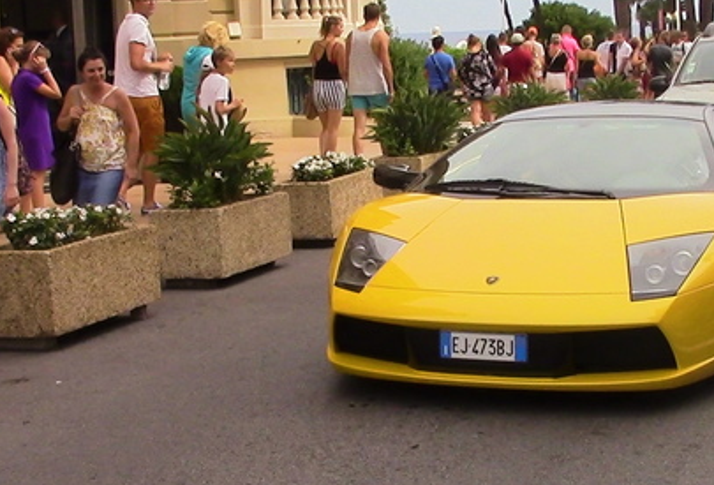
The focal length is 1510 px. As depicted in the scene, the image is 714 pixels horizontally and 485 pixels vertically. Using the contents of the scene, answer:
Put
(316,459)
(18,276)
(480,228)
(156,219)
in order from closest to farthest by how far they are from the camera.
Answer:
(316,459) < (480,228) < (18,276) < (156,219)

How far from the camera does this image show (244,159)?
10.9m

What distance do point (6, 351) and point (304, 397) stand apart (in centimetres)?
242

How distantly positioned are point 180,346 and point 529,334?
282cm

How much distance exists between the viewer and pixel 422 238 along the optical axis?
7.06 m

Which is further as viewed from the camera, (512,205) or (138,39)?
(138,39)

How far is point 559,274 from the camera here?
6.59 m

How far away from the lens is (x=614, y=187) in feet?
24.5

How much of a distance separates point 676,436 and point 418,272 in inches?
54.0

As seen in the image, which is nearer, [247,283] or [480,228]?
[480,228]

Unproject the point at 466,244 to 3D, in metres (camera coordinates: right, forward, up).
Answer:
(0.50, 6.94, -0.01)

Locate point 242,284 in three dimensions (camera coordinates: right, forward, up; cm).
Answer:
(-82, 1083, -30)

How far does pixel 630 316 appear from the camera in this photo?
250 inches

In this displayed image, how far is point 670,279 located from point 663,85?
8.94 meters

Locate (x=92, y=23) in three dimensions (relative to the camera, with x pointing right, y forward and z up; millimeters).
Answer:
(-3645, 20734, 3014)

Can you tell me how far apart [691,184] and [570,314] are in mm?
1479

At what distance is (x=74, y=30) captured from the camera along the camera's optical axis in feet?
67.7

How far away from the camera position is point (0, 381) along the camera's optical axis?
7.91 metres

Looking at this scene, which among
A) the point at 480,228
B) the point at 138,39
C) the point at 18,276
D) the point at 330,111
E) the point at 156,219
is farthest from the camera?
the point at 330,111

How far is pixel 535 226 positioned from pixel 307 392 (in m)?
1.33

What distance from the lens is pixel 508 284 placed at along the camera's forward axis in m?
6.57

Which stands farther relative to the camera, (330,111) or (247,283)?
(330,111)

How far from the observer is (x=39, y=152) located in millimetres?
12076
